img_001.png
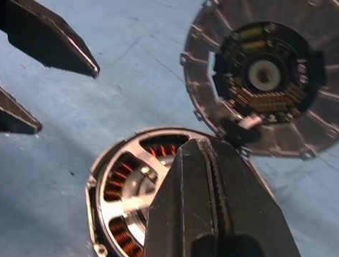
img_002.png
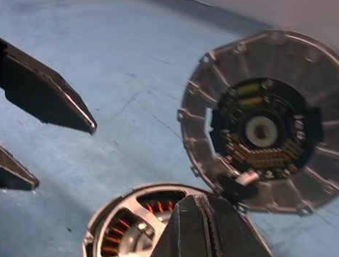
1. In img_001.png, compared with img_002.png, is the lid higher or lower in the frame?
higher
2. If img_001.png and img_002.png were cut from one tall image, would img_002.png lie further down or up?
up
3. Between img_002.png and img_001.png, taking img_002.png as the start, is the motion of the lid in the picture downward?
no
